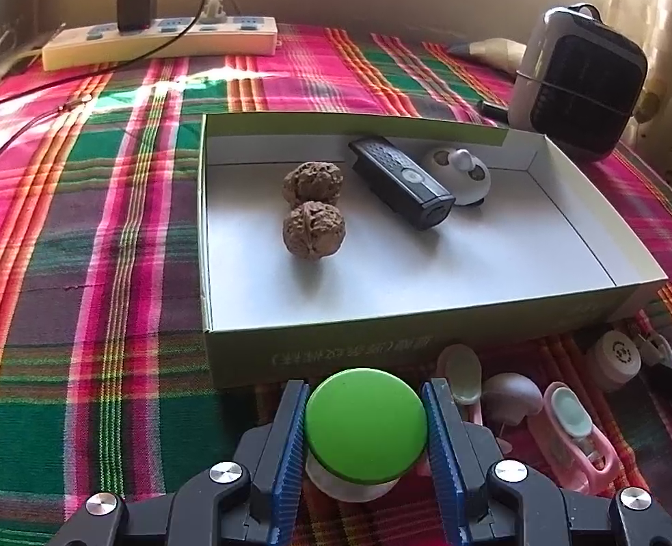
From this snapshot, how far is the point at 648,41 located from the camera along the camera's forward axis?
15.98 inches

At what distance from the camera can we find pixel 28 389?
0.131 meters

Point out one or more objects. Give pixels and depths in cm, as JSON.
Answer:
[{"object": "white mouse-shaped gadget", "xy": [461, 175], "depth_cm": 24.3}, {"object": "shallow box", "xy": [338, 349], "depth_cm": 14.4}, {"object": "black remote", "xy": [401, 182], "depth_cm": 21.7}, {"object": "green-capped white jar", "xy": [366, 428], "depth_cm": 10.3}, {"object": "power strip", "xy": [156, 37], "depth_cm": 34.2}]

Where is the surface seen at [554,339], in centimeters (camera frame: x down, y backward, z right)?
(3.3, -19.1, 11.0)

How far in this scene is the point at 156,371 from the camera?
148 mm

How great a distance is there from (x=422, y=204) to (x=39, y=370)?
19.4 cm

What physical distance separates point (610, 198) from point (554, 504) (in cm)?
34.3

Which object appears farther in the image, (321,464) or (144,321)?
(144,321)

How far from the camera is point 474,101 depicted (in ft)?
1.297

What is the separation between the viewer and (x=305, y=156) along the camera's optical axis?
248 mm

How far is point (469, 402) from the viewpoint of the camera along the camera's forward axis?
13.7cm

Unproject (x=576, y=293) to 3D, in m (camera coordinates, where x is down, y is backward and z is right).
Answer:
(0.009, -0.162, 0.104)

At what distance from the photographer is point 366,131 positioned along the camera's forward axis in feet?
0.807

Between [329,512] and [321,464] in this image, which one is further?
[329,512]

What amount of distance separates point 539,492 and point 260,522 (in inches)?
2.11

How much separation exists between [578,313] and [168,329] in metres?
0.185

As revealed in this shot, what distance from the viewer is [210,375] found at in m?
0.139

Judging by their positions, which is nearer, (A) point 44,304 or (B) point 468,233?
(A) point 44,304
